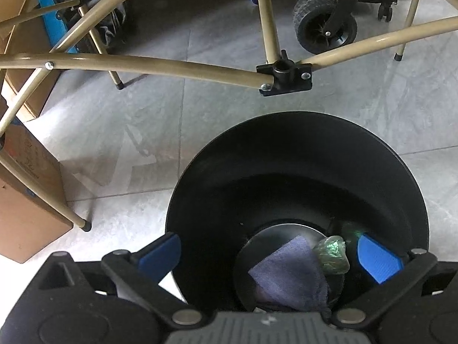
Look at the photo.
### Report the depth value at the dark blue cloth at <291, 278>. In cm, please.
about 38 centimeters

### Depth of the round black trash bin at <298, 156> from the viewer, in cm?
about 31 centimeters

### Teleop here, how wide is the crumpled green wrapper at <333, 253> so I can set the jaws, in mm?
about 44 millimeters

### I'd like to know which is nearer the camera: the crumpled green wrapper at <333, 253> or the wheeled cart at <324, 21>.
the crumpled green wrapper

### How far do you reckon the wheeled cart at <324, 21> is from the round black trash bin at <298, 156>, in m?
about 0.53 meters

